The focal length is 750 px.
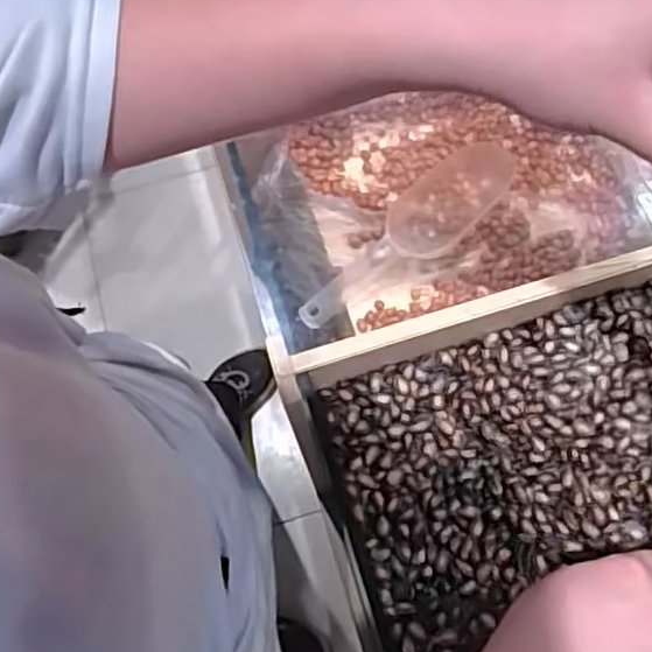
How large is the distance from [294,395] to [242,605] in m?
0.171

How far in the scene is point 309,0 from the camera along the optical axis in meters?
0.291

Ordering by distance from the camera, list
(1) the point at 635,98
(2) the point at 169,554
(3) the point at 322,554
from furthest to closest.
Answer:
(3) the point at 322,554 > (2) the point at 169,554 > (1) the point at 635,98

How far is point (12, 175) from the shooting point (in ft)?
1.076

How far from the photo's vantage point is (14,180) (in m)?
0.329

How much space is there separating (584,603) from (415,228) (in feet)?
1.474

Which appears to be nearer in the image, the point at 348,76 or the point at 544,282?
the point at 348,76

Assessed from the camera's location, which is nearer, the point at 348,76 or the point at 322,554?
the point at 348,76

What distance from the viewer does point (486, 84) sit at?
11.61 inches

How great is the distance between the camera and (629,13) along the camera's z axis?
0.265 metres

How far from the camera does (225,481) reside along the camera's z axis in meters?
0.493

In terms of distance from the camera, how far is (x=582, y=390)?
60.4cm

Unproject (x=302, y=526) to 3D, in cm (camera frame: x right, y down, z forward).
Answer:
(-4.3, 38.3, 147.5)

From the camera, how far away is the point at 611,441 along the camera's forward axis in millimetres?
601

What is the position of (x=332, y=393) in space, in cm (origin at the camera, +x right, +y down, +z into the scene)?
(0.6, 5.5, 62.7)

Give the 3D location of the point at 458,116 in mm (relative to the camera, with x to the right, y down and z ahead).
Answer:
(151, -237, 835)

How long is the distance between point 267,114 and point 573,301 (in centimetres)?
37.4

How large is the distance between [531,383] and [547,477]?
75 millimetres

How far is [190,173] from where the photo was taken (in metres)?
1.733

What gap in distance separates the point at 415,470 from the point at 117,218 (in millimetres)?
1342

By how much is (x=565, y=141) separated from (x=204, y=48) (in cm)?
61.3

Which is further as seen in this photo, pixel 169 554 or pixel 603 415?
pixel 603 415

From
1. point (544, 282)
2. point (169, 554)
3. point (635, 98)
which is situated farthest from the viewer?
point (544, 282)
